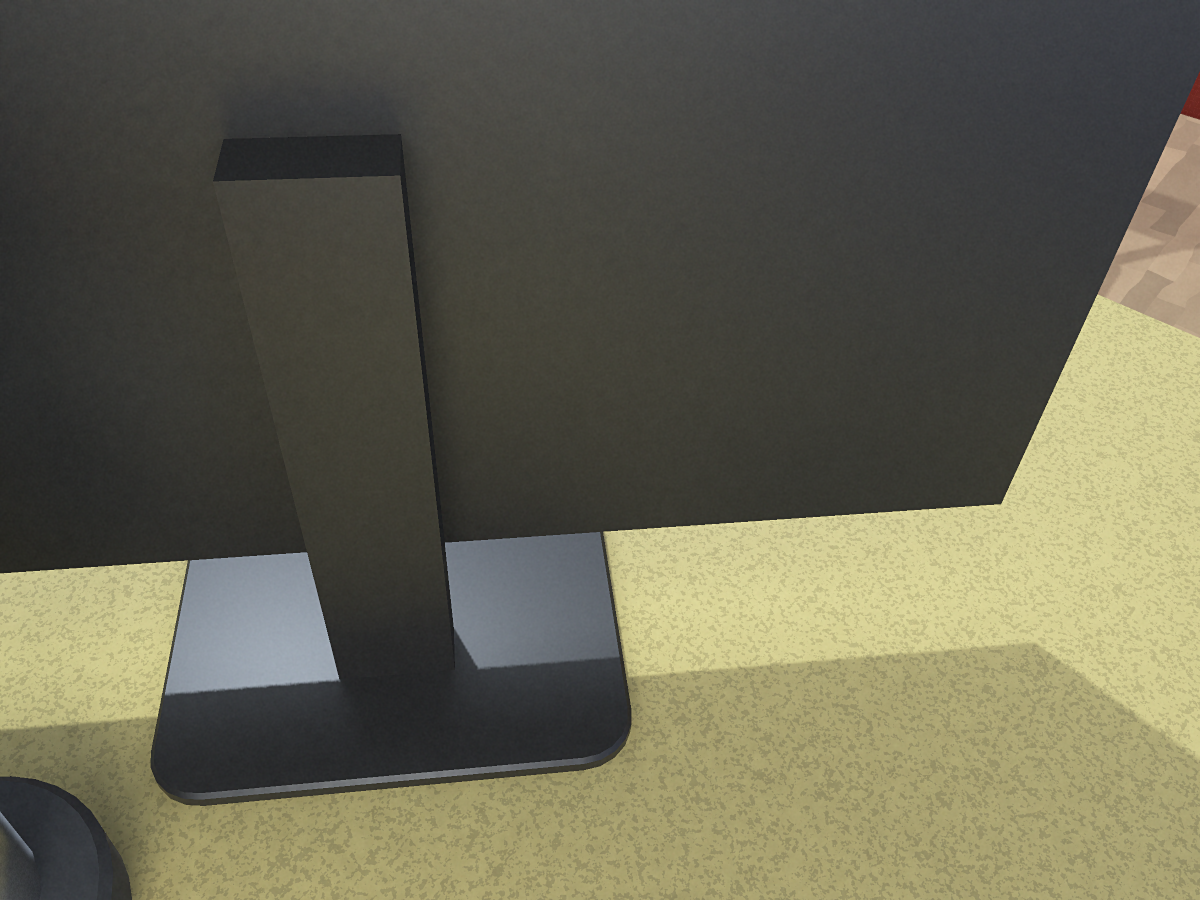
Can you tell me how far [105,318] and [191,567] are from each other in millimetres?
208

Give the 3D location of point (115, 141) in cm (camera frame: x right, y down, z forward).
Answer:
(-15.1, -9.6, 33.0)

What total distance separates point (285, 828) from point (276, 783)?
0.020 metres

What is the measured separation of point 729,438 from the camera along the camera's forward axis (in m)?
0.459

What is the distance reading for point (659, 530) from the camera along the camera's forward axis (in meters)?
0.592

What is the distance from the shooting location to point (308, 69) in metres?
0.321

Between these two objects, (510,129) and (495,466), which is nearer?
(510,129)

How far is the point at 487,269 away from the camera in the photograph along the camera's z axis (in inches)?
14.99

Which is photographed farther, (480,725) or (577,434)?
(480,725)

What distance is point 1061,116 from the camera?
364 mm

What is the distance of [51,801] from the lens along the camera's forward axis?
17.04 inches

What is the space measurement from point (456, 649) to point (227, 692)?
0.356ft

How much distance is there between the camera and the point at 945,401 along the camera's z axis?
0.458 m

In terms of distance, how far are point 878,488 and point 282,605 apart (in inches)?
11.81

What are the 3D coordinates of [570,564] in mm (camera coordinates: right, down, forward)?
(-16, 61, 561)

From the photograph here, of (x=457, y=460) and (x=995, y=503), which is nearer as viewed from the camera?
(x=457, y=460)

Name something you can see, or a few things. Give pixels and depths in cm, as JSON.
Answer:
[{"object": "monitor", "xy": [522, 323], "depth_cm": 40.0}]

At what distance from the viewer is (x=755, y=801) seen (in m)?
0.481
